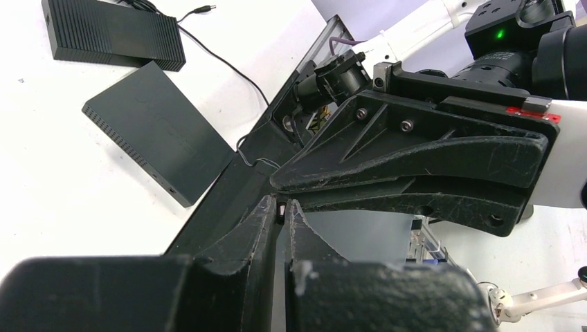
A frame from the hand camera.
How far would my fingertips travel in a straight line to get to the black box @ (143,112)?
About 27.0 cm
